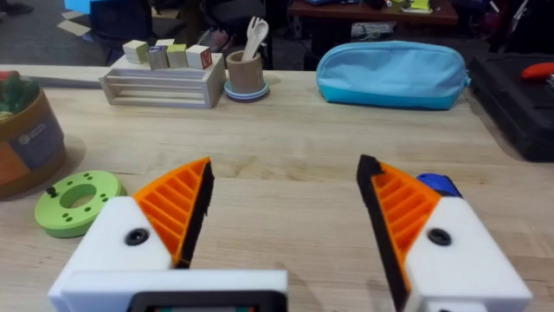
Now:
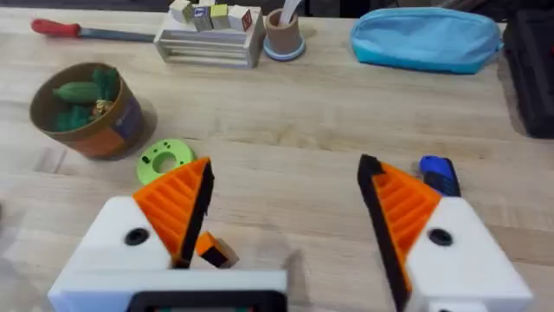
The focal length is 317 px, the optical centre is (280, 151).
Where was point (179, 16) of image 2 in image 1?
[133, 55]
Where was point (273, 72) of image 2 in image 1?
[234, 111]
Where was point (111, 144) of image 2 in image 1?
[7, 172]
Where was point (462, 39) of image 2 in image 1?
[430, 70]
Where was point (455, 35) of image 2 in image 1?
[423, 66]
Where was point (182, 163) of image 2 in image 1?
[104, 197]
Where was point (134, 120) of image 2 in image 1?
[50, 147]
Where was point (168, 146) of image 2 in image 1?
[89, 177]
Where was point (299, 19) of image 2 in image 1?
[262, 68]
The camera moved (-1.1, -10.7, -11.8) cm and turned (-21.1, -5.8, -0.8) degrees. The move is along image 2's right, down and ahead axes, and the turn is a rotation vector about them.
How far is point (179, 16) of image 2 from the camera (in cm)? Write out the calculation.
In image 1: (133, 55)
Lens distortion: small
With the camera's turn undone = (133, 55) rotated by (21.1, 5.8, 0.8) degrees = (147, -90)
Disparity in y = -90 - 16 = -106 px
Pixels from centre = -90 - 151 = -241 px
Depth = (focal length * move down - pixels from centre * move ahead) / disparity = (317 * (-10.7) - (-241) * (-11.8)) / (-106) = (-3391.9 - 2843.8) / (-106) = -6235.7 / (-106) = 58.8 cm
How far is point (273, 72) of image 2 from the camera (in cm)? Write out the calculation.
In image 1: (234, 111)
Lens distortion: small
With the camera's turn undone = (234, 111) rotated by (21.1, 5.8, 0.8) degrees = (265, -19)
Disparity in y = -19 - 72 = -91 px
Pixels from centre = -19 - 151 = -170 px
Depth = (focal length * move down - pixels from centre * move ahead) / disparity = (317 * (-10.7) - (-170) * (-11.8)) / (-91) = (-3391.9 - 2006) / (-91) = -5397.9 / (-91) = 59.3 cm
